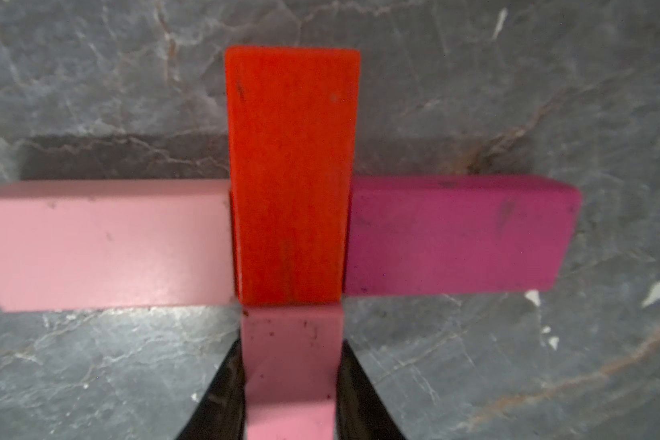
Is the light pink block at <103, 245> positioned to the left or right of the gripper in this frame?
left
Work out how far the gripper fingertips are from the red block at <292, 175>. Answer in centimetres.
6.5 cm
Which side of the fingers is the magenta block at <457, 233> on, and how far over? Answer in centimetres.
4.1 cm to the right
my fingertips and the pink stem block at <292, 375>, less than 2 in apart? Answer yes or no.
yes
